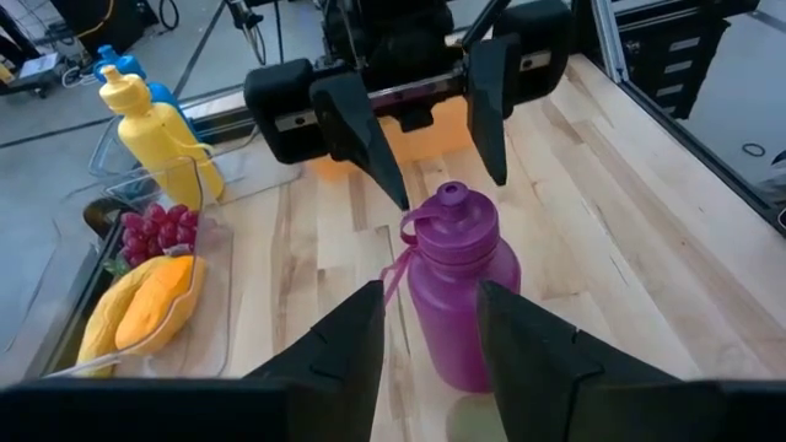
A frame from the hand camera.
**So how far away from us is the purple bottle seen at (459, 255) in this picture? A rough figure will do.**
21 centimeters

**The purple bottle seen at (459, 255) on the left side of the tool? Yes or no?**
no

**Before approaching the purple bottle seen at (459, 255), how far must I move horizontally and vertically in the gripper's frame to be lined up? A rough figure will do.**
right 2 centimeters, down 3 centimeters

